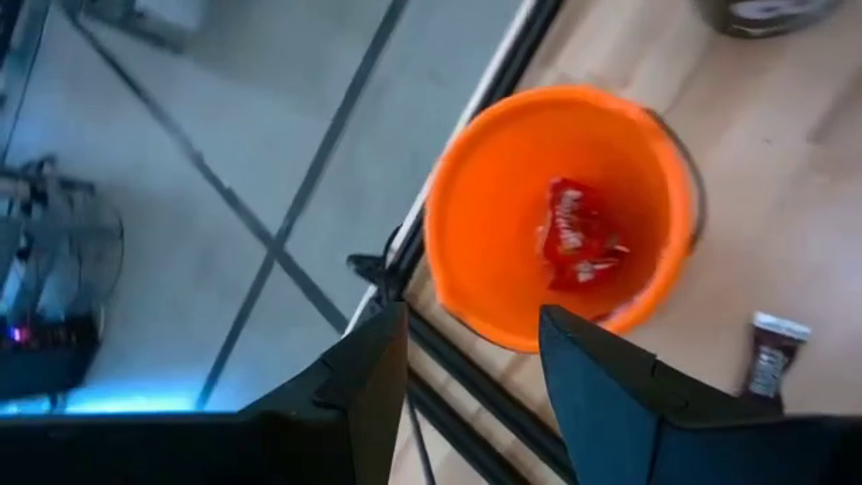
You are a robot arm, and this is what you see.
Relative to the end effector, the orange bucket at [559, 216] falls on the right.
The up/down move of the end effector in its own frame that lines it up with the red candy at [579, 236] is 2.2 inches down.
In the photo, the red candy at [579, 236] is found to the right of the gripper.
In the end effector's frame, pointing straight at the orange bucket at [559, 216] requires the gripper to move down.
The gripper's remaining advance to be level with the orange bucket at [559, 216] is 10.0 inches.
